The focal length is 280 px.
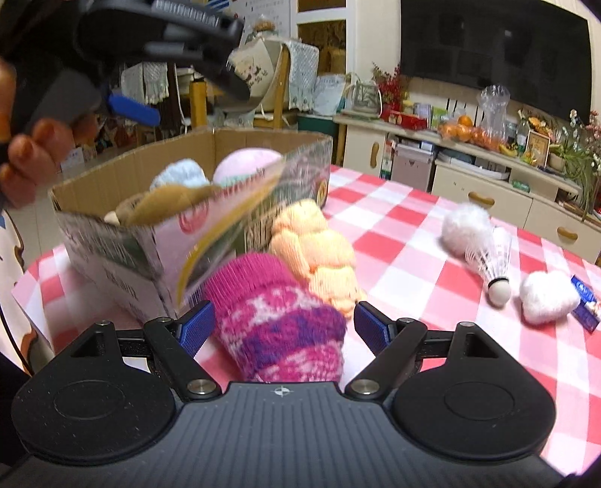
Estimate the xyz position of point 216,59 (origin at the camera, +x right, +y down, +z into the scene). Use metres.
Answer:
(-0.035, -0.088, 0.113)

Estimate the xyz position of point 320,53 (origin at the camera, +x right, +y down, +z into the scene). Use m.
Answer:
(0.209, -1.207, 1.511)

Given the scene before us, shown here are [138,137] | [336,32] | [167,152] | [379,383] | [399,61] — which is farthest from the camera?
[138,137]

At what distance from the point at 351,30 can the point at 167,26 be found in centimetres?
171.9

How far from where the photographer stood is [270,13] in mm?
1541

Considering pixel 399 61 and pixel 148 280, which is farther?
pixel 399 61

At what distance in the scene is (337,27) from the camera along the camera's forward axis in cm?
133.5

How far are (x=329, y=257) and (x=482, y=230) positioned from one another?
0.596 ft

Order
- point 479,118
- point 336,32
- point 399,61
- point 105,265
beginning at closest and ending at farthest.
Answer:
point 105,265
point 479,118
point 399,61
point 336,32

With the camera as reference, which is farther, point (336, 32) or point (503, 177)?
point (336, 32)

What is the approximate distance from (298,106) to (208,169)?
118.4cm

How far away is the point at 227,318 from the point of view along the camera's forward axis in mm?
157

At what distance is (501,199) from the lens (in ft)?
3.120

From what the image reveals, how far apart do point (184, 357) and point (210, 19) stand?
0.424ft

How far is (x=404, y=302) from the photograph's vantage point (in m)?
0.228

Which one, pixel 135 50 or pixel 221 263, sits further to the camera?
pixel 221 263

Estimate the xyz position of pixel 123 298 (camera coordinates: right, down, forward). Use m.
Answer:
(-0.134, 0.048, 0.198)

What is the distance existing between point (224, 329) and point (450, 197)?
126.9 centimetres

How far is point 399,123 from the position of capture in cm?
117.4

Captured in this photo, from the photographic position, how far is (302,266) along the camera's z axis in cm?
22.3

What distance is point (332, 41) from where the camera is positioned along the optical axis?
1.411m

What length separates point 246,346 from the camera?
0.142 metres

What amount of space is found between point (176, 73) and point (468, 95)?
1.543 m
